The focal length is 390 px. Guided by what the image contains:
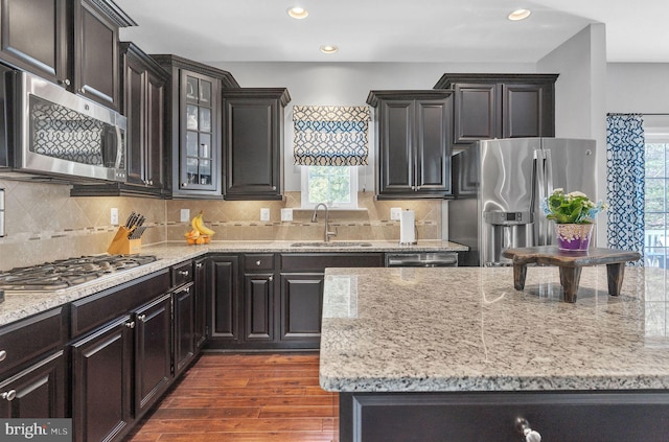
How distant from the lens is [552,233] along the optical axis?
311cm

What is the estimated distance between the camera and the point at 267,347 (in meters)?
3.38

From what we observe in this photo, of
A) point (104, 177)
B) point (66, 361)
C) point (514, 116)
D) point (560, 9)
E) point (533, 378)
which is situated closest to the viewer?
point (533, 378)

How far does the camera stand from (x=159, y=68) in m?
3.03

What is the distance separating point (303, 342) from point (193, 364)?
896 millimetres

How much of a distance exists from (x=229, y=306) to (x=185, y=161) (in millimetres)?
1274

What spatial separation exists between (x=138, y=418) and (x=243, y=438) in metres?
0.56

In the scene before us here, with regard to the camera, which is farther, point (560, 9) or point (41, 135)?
point (560, 9)

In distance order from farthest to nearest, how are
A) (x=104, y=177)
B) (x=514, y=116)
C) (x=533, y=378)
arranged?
(x=514, y=116) → (x=104, y=177) → (x=533, y=378)

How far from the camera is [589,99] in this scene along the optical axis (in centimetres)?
323

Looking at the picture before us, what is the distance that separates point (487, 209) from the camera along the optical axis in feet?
10.4

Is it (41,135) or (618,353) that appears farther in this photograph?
(41,135)

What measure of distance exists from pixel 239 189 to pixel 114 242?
3.93 ft

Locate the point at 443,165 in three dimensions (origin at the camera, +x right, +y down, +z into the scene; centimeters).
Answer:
(102, -52, 368)

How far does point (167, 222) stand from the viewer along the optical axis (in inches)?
154

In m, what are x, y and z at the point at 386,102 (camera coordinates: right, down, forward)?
(0.48, -1.10, 3.66)

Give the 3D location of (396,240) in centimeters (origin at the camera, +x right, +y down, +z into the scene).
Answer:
(64, 20, 404)

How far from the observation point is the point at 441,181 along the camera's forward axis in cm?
369

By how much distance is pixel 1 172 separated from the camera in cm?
170

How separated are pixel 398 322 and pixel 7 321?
1.20 metres

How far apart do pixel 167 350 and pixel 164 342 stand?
0.08m

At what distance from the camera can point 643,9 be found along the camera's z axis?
298 centimetres

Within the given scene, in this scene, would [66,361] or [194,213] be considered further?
[194,213]
